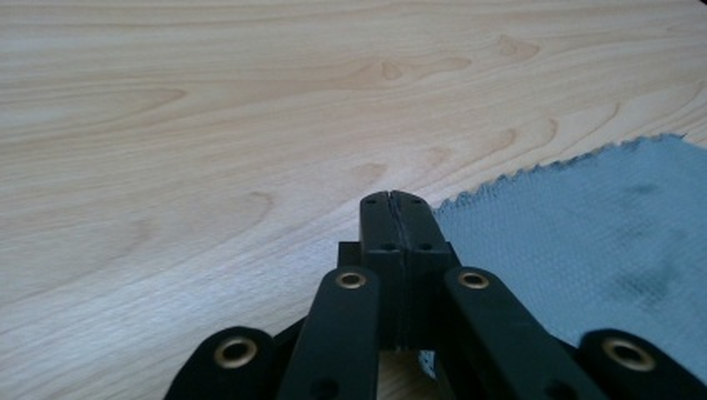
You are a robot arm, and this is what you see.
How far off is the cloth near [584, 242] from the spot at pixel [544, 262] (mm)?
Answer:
32 mm
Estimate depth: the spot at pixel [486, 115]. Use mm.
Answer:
195 mm
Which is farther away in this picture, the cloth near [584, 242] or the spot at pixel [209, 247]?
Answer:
The cloth near [584, 242]
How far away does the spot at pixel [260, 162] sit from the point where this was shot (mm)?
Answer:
146 mm
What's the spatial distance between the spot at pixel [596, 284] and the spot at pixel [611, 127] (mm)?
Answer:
123 mm
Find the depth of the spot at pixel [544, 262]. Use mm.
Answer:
144 mm
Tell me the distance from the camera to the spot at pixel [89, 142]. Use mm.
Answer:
134 mm
